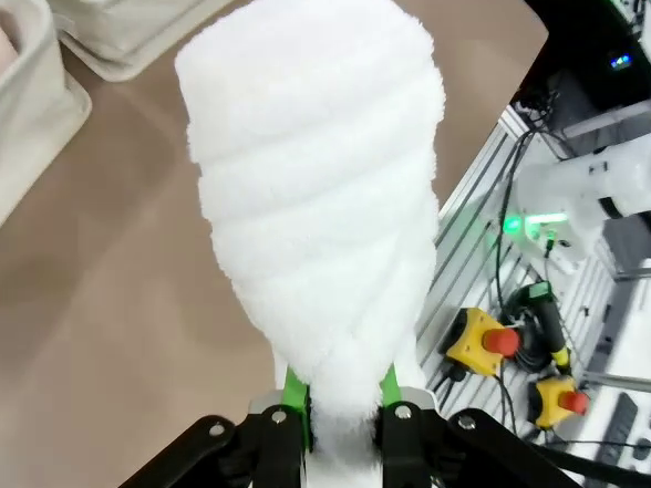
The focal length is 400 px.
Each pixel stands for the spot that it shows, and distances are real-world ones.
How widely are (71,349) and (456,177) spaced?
0.421 meters

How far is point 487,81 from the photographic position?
1.542ft

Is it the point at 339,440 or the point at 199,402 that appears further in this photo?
the point at 199,402

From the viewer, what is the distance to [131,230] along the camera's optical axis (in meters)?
0.310

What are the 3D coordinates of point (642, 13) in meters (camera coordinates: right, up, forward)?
(1.217, 0.914, 1.005)

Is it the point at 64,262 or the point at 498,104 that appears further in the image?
the point at 498,104

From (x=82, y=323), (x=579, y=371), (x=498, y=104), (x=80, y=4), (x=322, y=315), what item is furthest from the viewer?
(x=579, y=371)

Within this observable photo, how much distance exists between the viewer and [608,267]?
2.439 feet

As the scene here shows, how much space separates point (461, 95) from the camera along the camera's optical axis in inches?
17.67

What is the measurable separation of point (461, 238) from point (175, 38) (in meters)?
0.483

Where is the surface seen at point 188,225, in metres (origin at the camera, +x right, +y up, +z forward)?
(-0.116, 0.016, 0.328)

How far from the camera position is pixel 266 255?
10.2cm

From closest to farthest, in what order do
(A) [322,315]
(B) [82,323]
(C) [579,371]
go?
1. (A) [322,315]
2. (B) [82,323]
3. (C) [579,371]

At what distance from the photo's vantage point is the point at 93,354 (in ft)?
0.943

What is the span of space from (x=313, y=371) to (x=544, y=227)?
619mm

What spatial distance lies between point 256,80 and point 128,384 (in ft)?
0.978

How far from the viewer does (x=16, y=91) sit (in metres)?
0.189

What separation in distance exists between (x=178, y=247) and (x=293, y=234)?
9.89 inches

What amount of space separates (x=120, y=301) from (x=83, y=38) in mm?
228

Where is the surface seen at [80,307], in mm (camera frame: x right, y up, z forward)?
(-204, -51, 288)

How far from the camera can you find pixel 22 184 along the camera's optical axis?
10.61 inches

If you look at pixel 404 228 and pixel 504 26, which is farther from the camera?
pixel 504 26

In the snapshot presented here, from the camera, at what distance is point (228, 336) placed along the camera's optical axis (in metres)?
0.329
